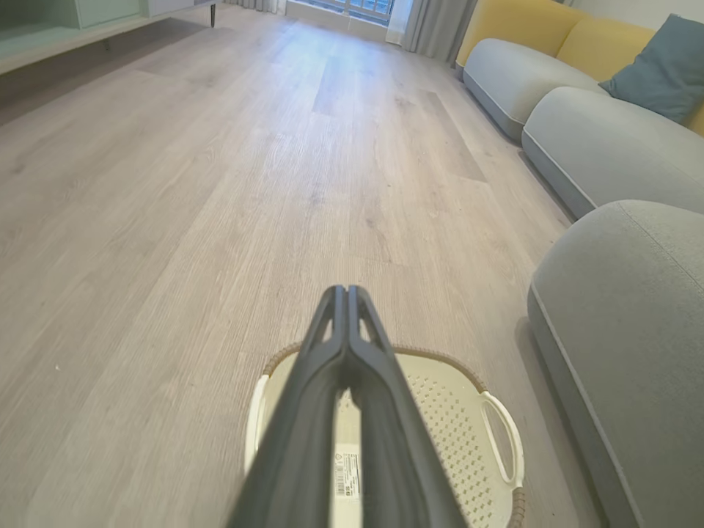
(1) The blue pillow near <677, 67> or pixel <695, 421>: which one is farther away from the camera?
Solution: blue pillow near <677, 67>
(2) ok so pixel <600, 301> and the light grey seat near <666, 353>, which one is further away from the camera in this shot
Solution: pixel <600, 301>
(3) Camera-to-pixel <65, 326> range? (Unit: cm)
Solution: 55.9
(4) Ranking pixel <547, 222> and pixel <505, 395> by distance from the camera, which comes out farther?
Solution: pixel <547, 222>
